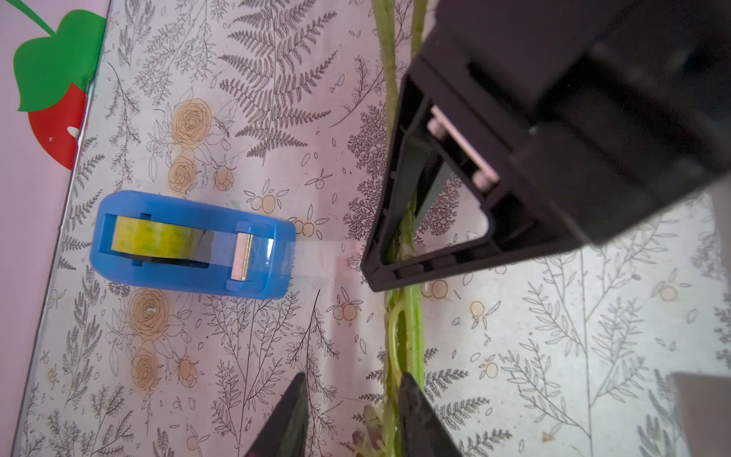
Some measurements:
Q1. If you covered the half of the photo that does show the yellowish roll, which half would stay visible, right or left?
1. right
2. left
A1. 1

Q2. Would the left arm have the shorter reach to the yellowish roll, if arms stood at the photo's left and right edges?
1. no
2. yes
A2. 2

Q3. Measuring the blue tape dispenser's sideways offset from the gripper along the camera's left-to-right axis, is it positive or negative?
1. positive
2. negative
A3. 2

Q4. Which side of the blue tape dispenser do I nudge, left or right, so it ends up farther from the middle of the image?
1. right
2. left
A4. 1

